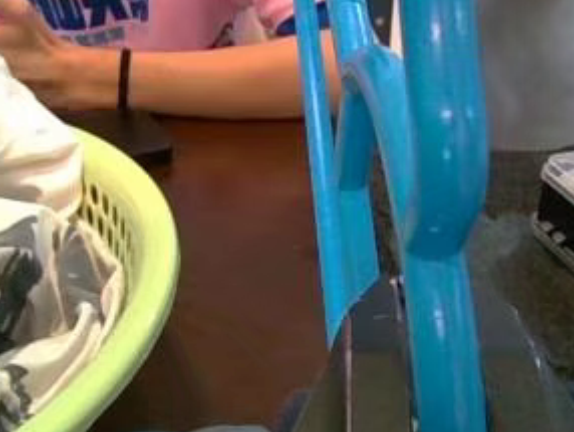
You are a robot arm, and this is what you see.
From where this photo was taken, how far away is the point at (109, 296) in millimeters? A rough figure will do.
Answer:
333
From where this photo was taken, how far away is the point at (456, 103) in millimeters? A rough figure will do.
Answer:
62
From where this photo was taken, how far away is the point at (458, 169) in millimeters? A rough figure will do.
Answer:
62
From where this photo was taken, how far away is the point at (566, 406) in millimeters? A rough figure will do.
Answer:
78
